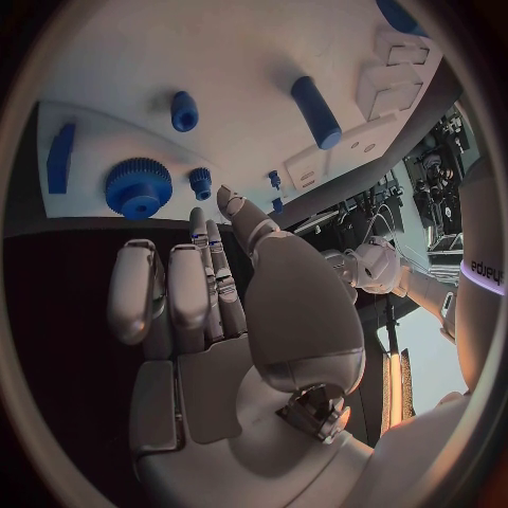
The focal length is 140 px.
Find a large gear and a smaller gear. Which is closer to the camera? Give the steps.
Large gear: pixel (138, 189), depth ~ 8.8 cm
Smaller gear: pixel (200, 180), depth ~ 12.6 cm
Comparison: 8.8 < 12.6
Closer: large gear
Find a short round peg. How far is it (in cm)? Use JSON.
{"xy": [185, 109], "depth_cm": 4.9}
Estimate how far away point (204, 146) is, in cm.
10.3
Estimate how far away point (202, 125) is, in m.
0.08
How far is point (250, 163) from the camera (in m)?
0.15
